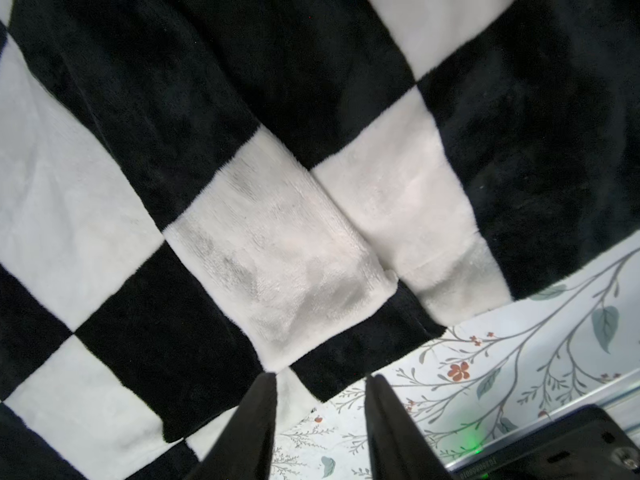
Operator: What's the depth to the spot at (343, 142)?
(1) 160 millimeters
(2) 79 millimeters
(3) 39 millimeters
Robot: (1) 160 millimeters
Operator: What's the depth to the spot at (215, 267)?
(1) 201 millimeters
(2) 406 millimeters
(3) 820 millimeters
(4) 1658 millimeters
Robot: (1) 201 millimeters
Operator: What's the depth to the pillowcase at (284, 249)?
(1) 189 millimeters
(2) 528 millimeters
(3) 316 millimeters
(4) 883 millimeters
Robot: (1) 189 millimeters
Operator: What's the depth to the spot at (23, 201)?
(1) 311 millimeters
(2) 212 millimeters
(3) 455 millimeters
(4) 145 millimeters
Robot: (2) 212 millimeters
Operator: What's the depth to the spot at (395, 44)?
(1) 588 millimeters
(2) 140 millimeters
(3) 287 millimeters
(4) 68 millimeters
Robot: (2) 140 millimeters
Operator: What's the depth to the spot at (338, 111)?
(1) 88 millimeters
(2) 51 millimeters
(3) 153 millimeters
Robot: (3) 153 millimeters
